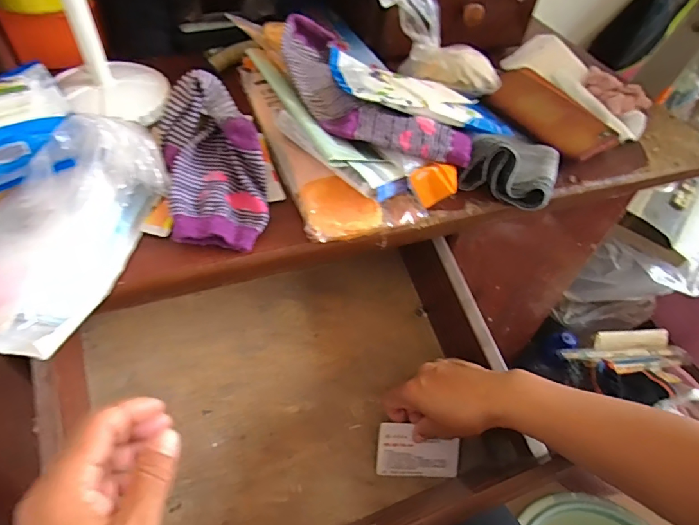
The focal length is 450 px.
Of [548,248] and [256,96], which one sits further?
[548,248]

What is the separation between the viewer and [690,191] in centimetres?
70.9

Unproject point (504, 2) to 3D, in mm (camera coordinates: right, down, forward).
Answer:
(206, -346, 596)

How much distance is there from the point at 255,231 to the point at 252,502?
10.30 inches

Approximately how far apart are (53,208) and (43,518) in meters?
0.195

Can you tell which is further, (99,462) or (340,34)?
(340,34)

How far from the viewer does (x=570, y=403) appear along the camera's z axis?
337mm

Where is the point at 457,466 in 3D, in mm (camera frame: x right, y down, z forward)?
(112, 212, 465)

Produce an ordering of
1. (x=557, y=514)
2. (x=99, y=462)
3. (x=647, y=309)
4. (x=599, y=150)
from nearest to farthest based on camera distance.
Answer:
1. (x=99, y=462)
2. (x=599, y=150)
3. (x=557, y=514)
4. (x=647, y=309)

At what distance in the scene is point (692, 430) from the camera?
29.5 cm

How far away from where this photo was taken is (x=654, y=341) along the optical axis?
31.98 inches

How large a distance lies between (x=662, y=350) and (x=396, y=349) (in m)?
0.596

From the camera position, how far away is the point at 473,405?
1.241 ft

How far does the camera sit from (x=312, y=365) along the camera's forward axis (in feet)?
1.616

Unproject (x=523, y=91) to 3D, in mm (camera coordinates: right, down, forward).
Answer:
(199, -196, 511)

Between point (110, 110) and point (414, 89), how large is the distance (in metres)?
0.293

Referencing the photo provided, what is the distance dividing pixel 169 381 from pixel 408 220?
0.967ft

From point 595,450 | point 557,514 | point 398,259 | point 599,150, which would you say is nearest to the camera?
point 595,450

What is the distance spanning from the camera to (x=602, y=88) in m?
0.488

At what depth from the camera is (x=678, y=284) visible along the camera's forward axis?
2.365 feet

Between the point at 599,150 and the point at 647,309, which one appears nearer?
the point at 599,150

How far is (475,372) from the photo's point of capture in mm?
396

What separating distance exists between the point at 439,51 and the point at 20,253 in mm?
427
